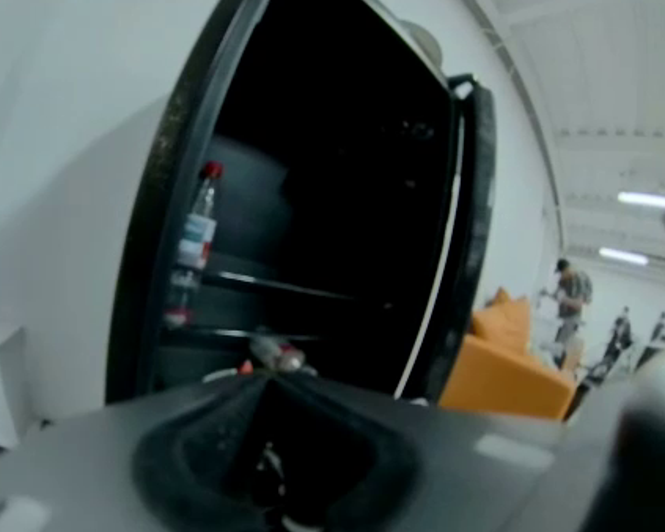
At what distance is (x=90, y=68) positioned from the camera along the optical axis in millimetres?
227

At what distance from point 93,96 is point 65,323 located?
0.496m

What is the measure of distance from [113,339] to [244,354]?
0.415 metres

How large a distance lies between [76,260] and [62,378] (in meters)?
0.302

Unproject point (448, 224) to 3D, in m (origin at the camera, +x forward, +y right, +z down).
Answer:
(0.360, 0.180, -0.061)

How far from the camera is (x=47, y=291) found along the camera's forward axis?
0.263m

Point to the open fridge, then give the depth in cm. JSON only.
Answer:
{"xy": [315, 153], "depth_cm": 49.9}

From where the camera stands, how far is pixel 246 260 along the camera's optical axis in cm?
47.2

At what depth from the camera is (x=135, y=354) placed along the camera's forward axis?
121 mm

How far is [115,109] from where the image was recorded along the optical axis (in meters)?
0.289

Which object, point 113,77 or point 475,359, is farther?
point 475,359

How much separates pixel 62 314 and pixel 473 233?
2.516ft

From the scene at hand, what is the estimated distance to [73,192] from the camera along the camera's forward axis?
27.2 centimetres

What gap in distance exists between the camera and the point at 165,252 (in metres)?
0.122

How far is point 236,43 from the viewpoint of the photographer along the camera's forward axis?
12.2 cm

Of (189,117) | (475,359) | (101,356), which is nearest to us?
(189,117)

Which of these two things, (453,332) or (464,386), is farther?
(464,386)

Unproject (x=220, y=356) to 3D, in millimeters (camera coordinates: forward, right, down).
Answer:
(461, -234, 203)
